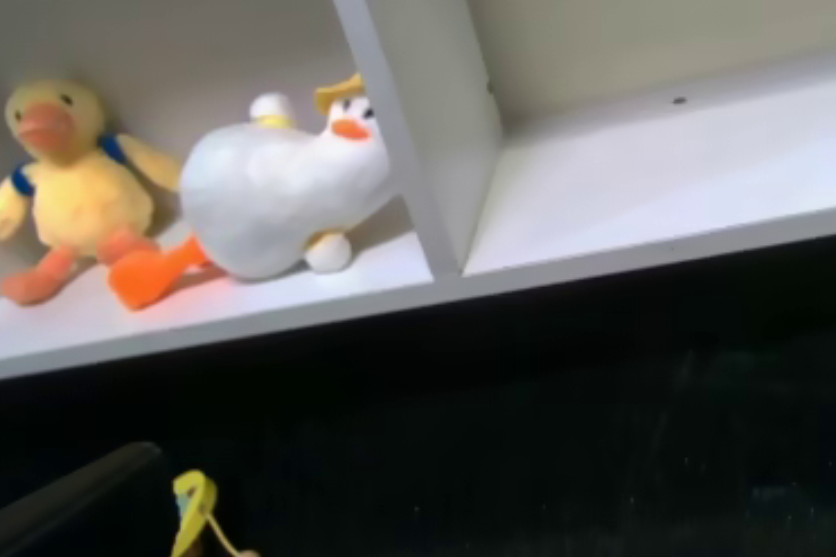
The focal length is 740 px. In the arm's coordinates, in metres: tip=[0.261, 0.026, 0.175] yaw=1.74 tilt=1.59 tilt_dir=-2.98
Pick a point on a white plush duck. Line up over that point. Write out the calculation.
White plush duck: at (282, 186)
Spot straight below the gripper: below the picture
Offset right in the picture ≈ -0.129 m
Offset up in the picture ≈ 0.236 m
Picture right, in the arm's axes = (cos(yaw), sin(yaw)) = (cos(1.74), sin(1.74)) = (-0.168, 0.986)
Picture up, in the arm's axes = (-sin(yaw), cos(yaw)) = (-0.986, -0.168)
Move = offset right × picture right + offset up × picture up = -0.129 × (-0.168, 0.986) + 0.236 × (-0.986, -0.168) = (-0.211, -0.167) m
Goal = tip + move = (0.261, 0.026) + (-0.211, -0.167) = (0.050, -0.141) m
Length of the move = √((-0.211)² + (-0.167)²) = 0.269 m
Lined up already (within 0.02 m)? 0.269 ≥ 0.02, so no
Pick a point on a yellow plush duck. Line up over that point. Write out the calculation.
Yellow plush duck: at (82, 188)
Spot straight below the gripper: below the picture
Offset right in the picture ≈ -0.284 m
Offset up in the picture ≈ 0.317 m
Picture right, in the arm's axes = (cos(yaw), sin(yaw)) = (cos(1.74), sin(1.74)) = (-0.168, 0.986)
Picture up, in the arm's axes = (-sin(yaw), cos(yaw)) = (-0.986, -0.168)
Move = offset right × picture right + offset up × picture up = -0.284 × (-0.168, 0.986) + 0.317 × (-0.986, -0.168) = (-0.265, -0.333) m
Goal = tip + move = (0.261, 0.026) + (-0.265, -0.333) = (-0.004, -0.307) m
Length of the move = √((-0.265)² + (-0.333)²) = 0.426 m
Lined up already (within 0.02 m)? 0.426 ≥ 0.02, so no
